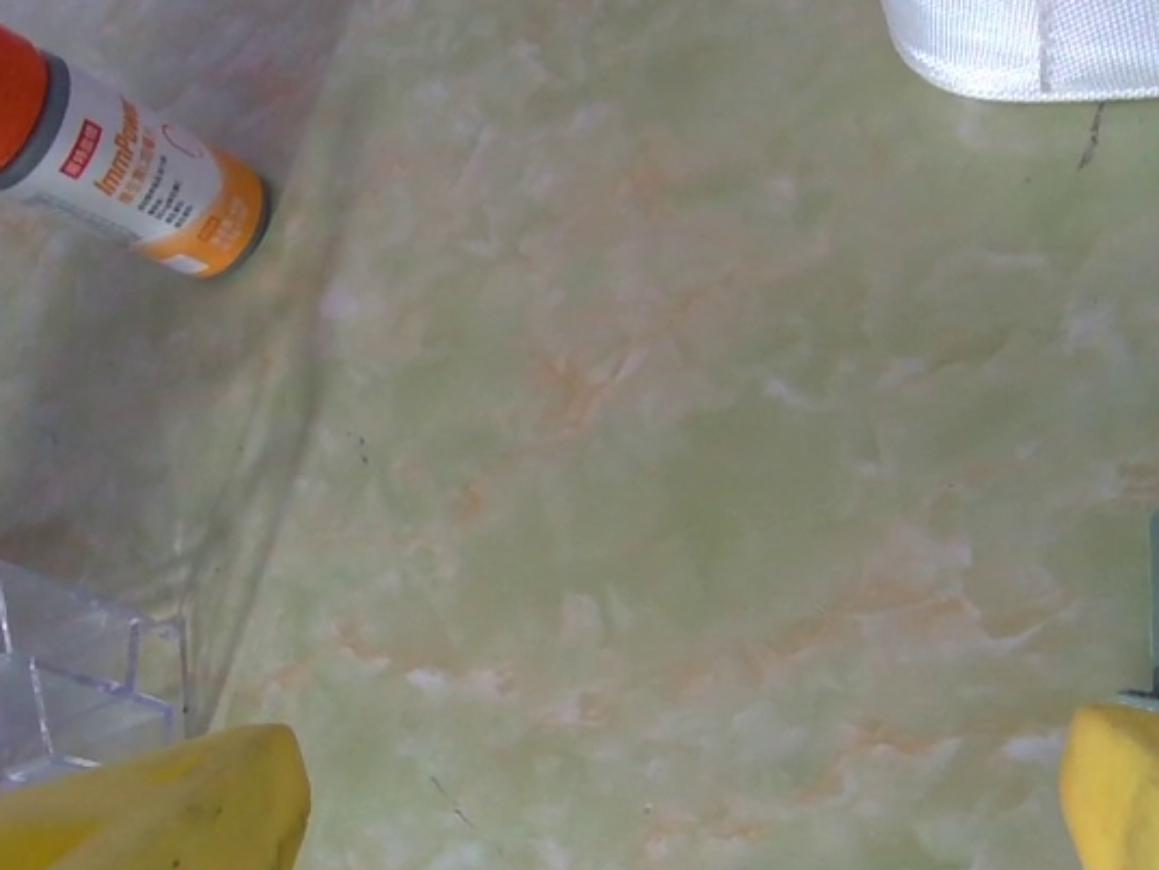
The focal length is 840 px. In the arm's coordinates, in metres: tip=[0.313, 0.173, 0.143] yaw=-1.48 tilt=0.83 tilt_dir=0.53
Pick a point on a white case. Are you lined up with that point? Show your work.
White case: at (1013, 5)
Spot straight below the gripper: (910, 714)
Offset right in the picture ≈ 0.049 m
Offset up in the picture ≈ 0.156 m
Picture right, in the arm's axes = (cos(yaw), sin(yaw)) = (cos(-1.48), sin(-1.48)) = (0.091, -0.996)
Picture up, in the arm's axes = (-sin(yaw), cos(yaw)) = (0.996, 0.091)
Move = offset right × picture right + offset up × picture up = 0.049 × (0.091, -0.996) + 0.156 × (0.996, 0.091) = (0.160, -0.035) m
Target = tip + move = (0.313, 0.173) + (0.160, -0.035) = (0.473, 0.138) m
Length of the move = √(0.160² + (-0.035)²) = 0.164 m
Lined up (within 0.02 m)? 0.164 ≥ 0.02, so no
